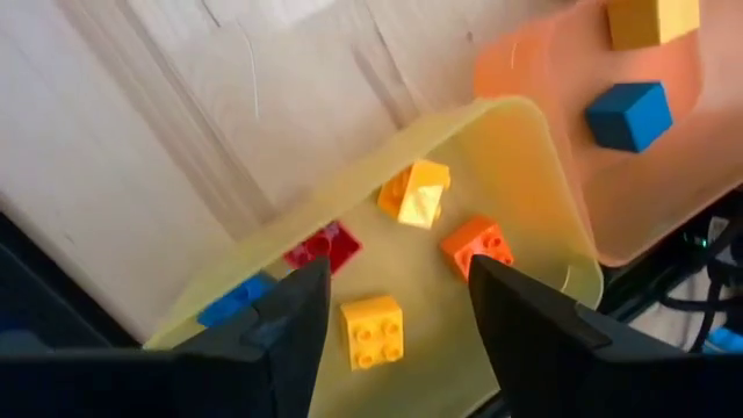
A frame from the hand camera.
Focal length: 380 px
the yellow block vertical alignment error from the tool axis, hand camera (inches; positive means up) ... -3.1
TCP aim correction toward the yellow bin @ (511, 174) (inches; use signs: + is left and up) ... [-2.4, +0.2]
the yellow block lateral offset from jaws (inches; count left as positive) ... +0.4
end effector to the yellow bin axial (inches) ... 3.6
the yellow block along-axis distance ahead of gripper (inches) ... 2.9
